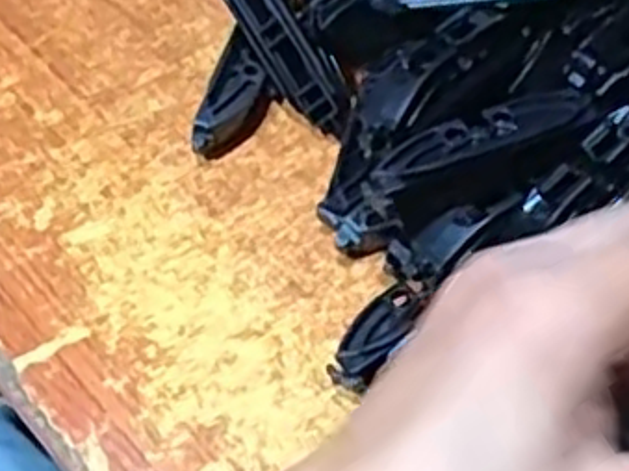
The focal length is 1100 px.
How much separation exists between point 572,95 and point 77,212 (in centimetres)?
17.6

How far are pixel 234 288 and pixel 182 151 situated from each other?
0.063 metres

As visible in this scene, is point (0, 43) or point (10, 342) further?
point (0, 43)

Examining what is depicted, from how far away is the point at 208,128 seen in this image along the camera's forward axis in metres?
0.397

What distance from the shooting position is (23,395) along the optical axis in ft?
1.158

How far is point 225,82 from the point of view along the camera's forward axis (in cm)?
40.2

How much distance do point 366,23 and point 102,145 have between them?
107 millimetres

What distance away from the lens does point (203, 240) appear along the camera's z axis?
0.385 m

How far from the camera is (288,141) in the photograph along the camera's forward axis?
0.409m

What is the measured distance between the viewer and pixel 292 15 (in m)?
0.409

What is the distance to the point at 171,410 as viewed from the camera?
348mm

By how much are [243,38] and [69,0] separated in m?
0.089

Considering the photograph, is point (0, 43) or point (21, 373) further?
point (0, 43)

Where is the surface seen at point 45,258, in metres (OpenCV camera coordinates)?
(-0.095, 0.008, 0.383)

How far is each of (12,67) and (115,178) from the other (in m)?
0.073

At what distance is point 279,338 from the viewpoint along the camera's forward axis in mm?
362

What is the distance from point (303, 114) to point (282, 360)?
101mm

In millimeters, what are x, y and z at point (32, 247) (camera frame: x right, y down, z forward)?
(-100, 4, 386)

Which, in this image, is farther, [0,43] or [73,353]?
[0,43]

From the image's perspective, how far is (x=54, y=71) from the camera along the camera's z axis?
1.416ft

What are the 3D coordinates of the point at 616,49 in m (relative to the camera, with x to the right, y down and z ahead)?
(0.094, -0.058, 0.346)
